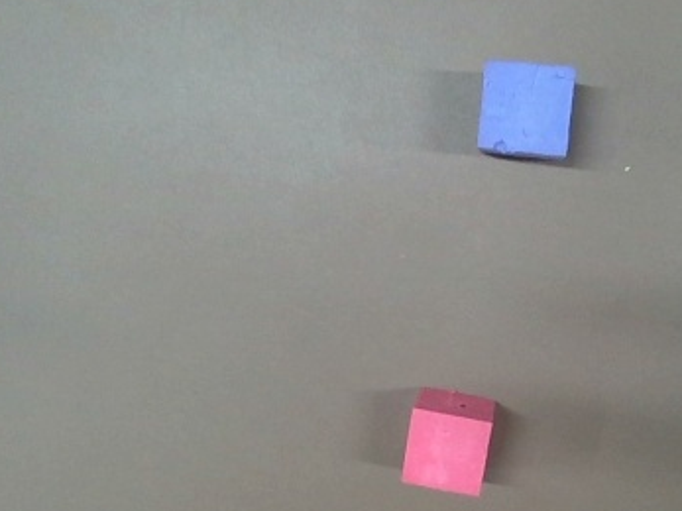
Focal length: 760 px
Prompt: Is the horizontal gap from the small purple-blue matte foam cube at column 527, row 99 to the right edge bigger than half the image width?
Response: no

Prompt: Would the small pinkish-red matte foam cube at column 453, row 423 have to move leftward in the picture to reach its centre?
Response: yes

